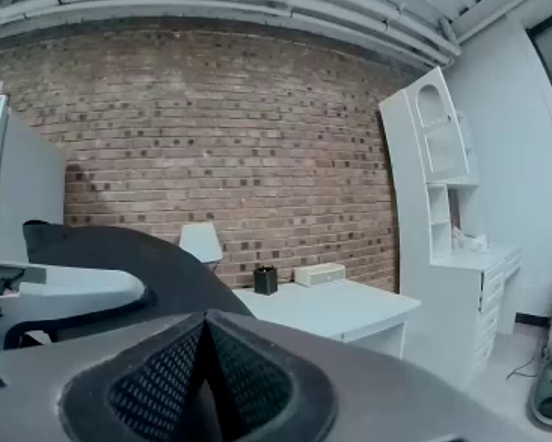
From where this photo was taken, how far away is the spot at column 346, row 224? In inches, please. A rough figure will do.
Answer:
61 inches
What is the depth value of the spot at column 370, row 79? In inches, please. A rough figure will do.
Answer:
67 inches
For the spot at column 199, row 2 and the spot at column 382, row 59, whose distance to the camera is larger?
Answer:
the spot at column 382, row 59
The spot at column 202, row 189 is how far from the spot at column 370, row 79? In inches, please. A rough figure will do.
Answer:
64 inches
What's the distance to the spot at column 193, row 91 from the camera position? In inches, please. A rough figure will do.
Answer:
45 inches
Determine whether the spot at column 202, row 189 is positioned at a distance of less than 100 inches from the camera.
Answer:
yes
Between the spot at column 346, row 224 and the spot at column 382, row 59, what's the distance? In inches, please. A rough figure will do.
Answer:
61 inches
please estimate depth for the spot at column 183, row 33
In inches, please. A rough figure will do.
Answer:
44 inches
